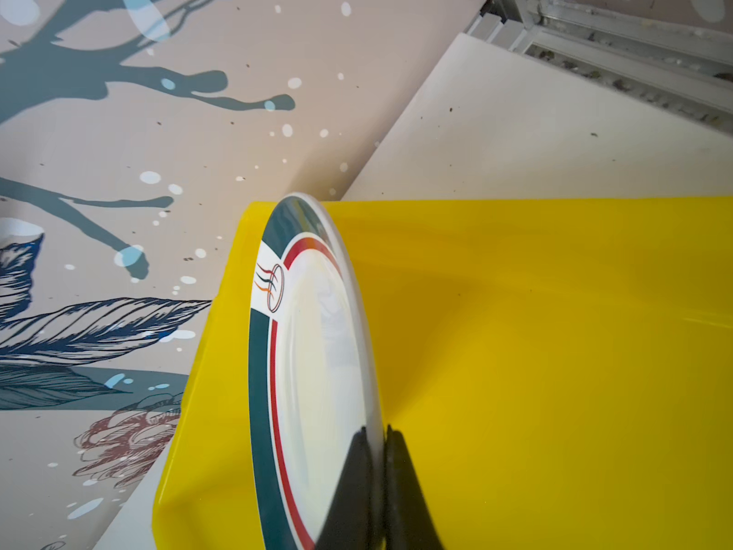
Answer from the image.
A straight line from the surface at 678,460 to the surface at 390,130 would be 11.7 inches long.
The distance between the lens and the surface at 390,130 is 12.2 inches.
The direct distance between the surface at 244,272 and the surface at 201,50 works out to 6.3 inches.
The picture puts the surface at 678,460 at a depth of 4.9 inches.
The picture puts the surface at 677,26 at a depth of 7.7 inches.
